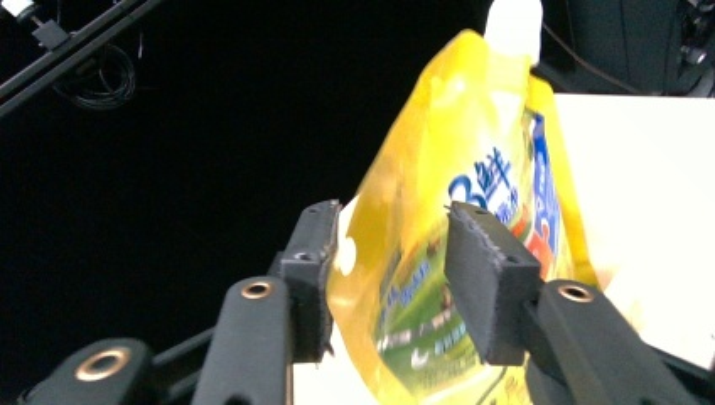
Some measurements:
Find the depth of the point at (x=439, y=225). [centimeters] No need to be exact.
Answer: 10 cm
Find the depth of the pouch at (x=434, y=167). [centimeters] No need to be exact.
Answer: 11 cm
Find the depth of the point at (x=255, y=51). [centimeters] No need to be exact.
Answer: 89 cm
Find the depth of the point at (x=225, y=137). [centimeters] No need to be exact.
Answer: 91 cm
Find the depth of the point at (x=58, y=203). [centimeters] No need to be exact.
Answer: 78 cm
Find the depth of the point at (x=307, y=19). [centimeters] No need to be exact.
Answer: 93 cm
